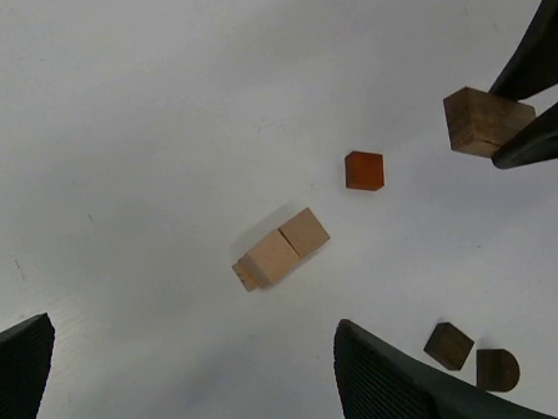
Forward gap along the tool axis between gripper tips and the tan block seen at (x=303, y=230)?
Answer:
About 17.4 cm
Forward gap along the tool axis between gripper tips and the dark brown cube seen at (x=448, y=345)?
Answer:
About 12.9 cm
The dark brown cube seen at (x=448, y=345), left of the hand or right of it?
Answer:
Right
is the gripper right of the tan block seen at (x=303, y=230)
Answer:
No
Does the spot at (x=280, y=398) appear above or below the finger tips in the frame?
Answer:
Below
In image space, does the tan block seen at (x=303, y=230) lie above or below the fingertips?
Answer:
Above
